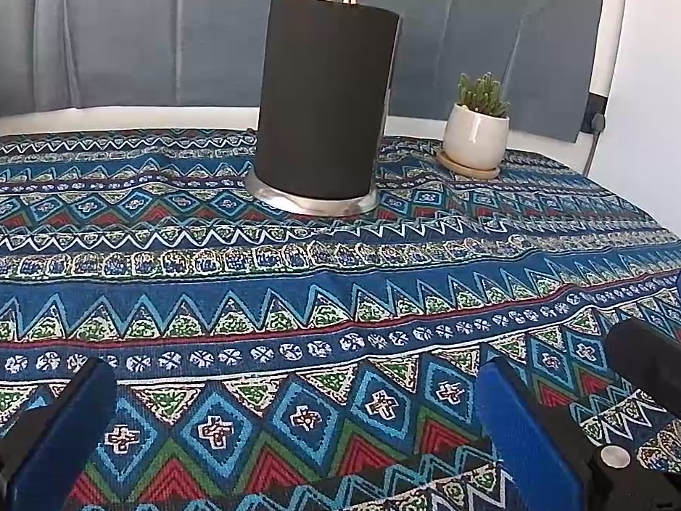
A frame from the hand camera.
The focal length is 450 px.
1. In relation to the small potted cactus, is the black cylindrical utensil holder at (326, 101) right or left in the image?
left
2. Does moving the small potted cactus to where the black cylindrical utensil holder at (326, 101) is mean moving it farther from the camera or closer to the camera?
closer
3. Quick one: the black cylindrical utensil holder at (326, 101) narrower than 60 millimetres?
no
